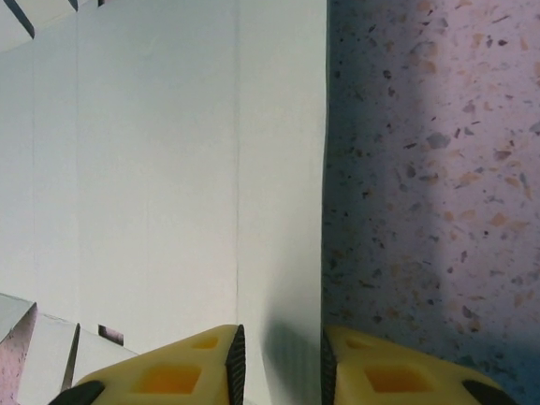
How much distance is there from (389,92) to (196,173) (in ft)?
0.229

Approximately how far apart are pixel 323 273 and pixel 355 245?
1.2 centimetres

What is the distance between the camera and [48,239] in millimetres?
186

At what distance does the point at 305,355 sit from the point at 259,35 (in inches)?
3.81

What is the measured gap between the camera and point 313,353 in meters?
0.099

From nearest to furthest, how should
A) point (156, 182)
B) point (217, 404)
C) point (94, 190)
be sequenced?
point (217, 404) → point (156, 182) → point (94, 190)

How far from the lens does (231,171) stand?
121mm

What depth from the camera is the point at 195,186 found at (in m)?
0.131

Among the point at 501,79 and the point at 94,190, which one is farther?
the point at 94,190

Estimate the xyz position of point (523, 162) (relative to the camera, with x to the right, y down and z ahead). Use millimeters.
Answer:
(57, -9, 81)

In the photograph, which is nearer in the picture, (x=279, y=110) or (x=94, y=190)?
(x=279, y=110)

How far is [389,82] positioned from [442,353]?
7.1 cm

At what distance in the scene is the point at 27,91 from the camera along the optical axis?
7.69 inches

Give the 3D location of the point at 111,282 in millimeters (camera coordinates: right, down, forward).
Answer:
(-68, 35, 158)

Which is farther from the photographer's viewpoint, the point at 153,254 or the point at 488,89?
the point at 153,254

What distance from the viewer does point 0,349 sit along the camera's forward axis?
21.8cm

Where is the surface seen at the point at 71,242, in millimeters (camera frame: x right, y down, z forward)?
(-95, 19, 175)

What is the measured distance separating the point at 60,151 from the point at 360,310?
160 millimetres

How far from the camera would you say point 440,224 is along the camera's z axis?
90 millimetres

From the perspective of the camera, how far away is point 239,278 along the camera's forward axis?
119mm

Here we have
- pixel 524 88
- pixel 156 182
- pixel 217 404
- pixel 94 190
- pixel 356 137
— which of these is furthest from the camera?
pixel 94 190

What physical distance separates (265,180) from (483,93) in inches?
2.42

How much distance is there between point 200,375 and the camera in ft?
0.213
